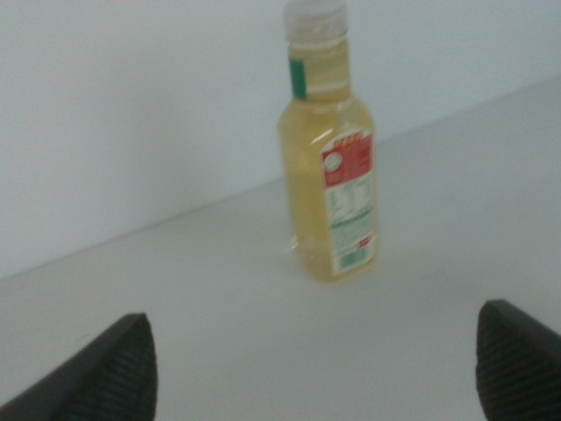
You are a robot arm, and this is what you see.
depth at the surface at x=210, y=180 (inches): 21.4
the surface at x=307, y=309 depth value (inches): 15.9
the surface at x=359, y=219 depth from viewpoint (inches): 15.6
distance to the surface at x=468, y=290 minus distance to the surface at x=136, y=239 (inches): -5.1
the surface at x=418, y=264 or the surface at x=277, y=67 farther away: surface at x=277, y=67
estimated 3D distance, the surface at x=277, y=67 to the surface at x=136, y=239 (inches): 8.5
